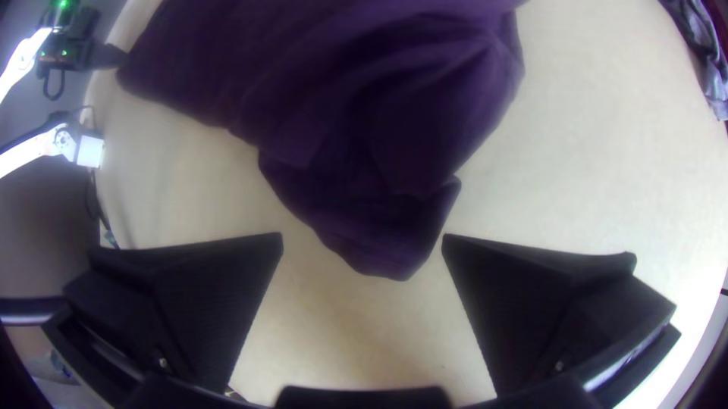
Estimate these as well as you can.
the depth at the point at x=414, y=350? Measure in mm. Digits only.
126

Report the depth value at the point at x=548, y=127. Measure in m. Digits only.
0.117

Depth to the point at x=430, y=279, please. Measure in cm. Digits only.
12.9

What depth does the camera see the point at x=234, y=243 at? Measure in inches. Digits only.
2.9

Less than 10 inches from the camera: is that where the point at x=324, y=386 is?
Yes.

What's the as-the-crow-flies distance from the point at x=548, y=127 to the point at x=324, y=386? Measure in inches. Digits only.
8.7

